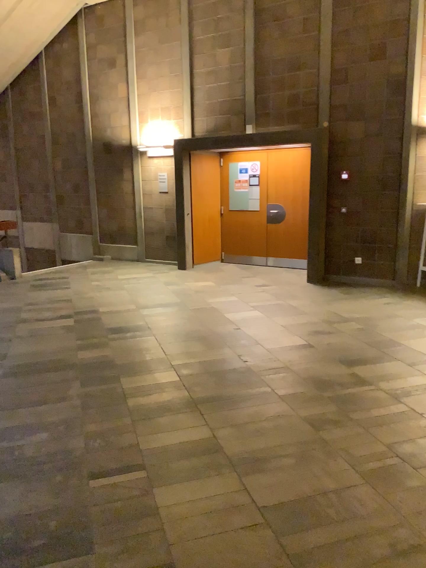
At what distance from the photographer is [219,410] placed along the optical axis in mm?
3188

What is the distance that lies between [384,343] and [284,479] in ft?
7.83

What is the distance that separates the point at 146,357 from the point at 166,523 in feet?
6.85

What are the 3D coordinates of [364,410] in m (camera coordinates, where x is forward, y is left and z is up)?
(3.15, -1.02, -0.89)

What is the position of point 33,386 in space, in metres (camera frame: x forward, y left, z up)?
(3.63, 1.38, -0.83)

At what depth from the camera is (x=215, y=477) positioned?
8.07ft

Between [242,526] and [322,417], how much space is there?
3.72ft

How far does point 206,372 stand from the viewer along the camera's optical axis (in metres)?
3.82

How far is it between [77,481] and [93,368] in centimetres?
154

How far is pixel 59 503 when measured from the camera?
2.28 m

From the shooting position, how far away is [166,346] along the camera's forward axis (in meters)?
4.42

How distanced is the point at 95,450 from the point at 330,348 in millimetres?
2415

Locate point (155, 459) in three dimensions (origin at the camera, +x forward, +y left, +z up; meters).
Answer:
(2.63, 0.32, -1.01)

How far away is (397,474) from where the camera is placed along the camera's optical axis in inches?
96.6

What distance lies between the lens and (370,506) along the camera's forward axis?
223cm

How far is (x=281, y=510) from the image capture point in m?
2.21

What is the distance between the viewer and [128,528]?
6.93 feet
